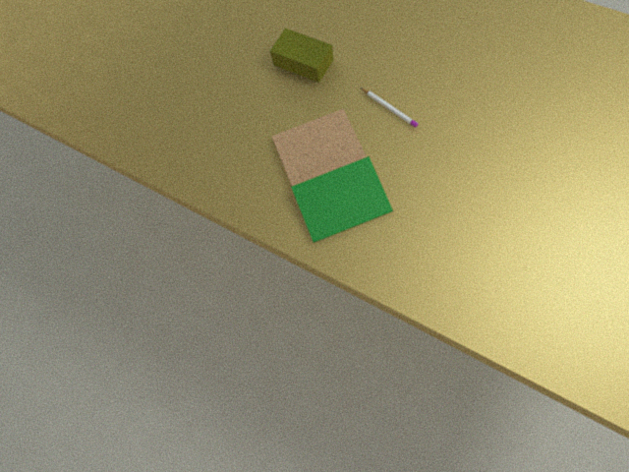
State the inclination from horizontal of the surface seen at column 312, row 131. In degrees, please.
0°.
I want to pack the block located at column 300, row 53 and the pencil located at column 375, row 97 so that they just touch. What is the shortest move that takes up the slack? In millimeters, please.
61mm.
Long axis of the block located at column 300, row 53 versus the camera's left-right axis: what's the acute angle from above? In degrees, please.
29°.
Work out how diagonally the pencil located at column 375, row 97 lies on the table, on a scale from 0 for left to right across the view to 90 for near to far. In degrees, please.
43°.
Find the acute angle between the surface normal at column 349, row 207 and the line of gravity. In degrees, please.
9°.
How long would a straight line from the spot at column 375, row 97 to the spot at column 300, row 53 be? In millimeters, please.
130mm.
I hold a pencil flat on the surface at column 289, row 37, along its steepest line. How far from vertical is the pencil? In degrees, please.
90°.
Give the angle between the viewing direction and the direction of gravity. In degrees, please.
22°.
